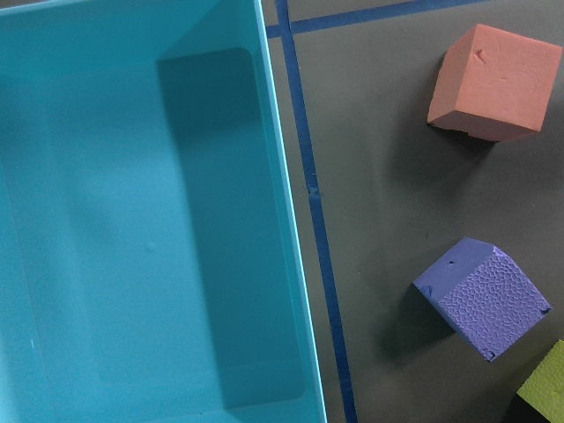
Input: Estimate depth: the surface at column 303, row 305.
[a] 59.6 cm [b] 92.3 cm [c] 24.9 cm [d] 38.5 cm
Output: [c] 24.9 cm
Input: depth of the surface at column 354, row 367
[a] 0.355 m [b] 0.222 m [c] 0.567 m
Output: [a] 0.355 m
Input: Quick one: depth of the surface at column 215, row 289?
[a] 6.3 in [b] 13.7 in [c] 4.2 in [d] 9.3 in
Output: [b] 13.7 in
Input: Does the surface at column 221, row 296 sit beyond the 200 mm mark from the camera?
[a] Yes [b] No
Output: [a] Yes
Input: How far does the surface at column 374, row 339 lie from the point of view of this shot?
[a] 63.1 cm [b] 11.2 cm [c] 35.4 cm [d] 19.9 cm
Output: [c] 35.4 cm
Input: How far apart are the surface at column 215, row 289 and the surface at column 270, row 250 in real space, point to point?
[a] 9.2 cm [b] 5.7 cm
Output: [b] 5.7 cm
